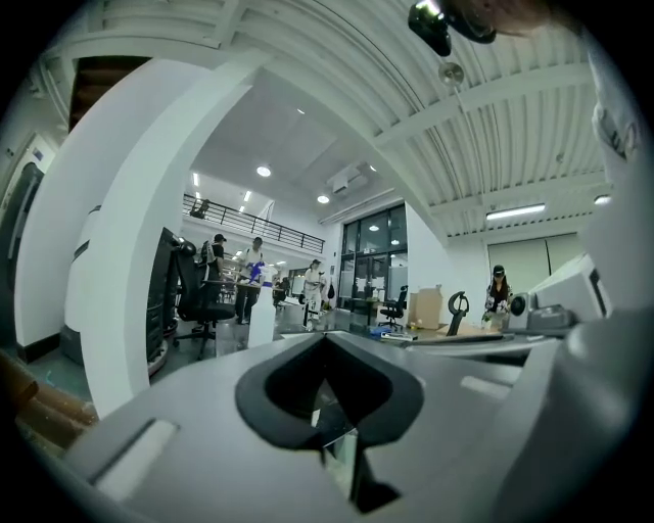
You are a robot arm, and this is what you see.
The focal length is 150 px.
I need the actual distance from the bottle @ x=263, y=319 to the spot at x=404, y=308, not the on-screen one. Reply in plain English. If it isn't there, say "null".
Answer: Just about 4.66 m.
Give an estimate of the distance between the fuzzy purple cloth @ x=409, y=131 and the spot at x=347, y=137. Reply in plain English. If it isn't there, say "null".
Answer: null
